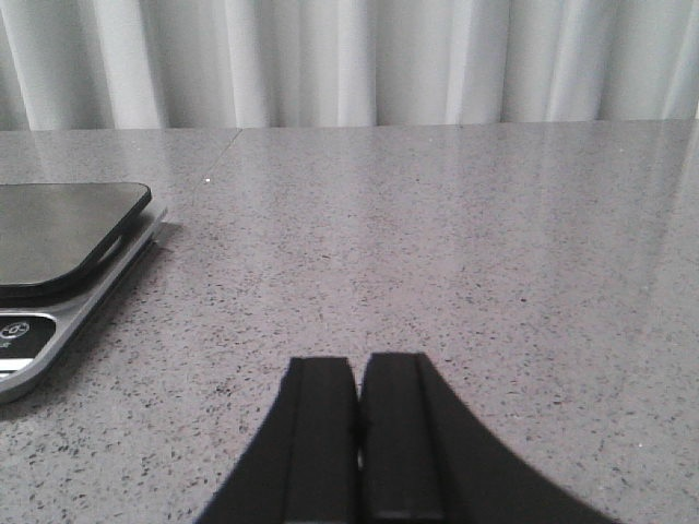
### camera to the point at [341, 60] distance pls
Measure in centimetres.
Seen from the camera, the point at [341, 60] lies at a depth of 64.7 centimetres.

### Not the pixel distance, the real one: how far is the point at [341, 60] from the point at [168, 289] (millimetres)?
Measured in 3D, the distance from the point at [341, 60] to the point at [168, 289] is 422 millimetres.

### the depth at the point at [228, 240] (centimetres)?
The point at [228, 240] is at a depth of 38.3 centimetres.

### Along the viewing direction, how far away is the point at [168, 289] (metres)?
The point at [168, 289] appears at a camera distance of 0.323 metres.

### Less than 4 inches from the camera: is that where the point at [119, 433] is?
No.

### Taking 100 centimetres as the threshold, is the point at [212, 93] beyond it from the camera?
No.

